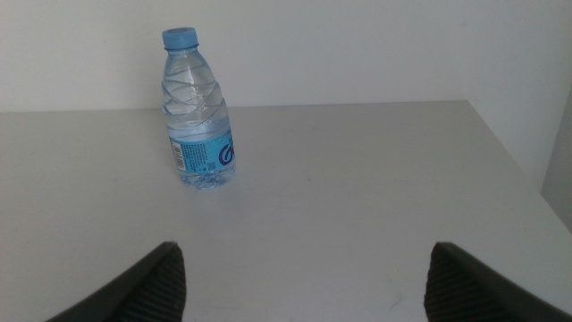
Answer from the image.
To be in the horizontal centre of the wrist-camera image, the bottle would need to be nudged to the right.
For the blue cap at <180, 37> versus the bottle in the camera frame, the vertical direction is up.
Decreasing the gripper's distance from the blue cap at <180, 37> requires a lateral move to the left.
